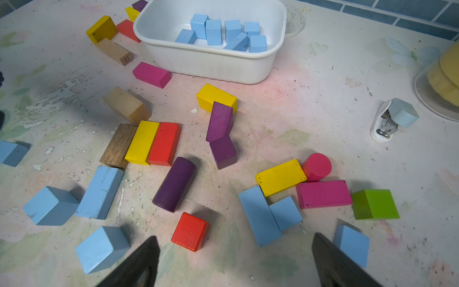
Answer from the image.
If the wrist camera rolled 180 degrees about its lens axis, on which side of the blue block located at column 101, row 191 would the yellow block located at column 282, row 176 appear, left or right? left
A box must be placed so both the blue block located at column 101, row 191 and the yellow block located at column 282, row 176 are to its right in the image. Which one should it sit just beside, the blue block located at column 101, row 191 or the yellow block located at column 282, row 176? the blue block
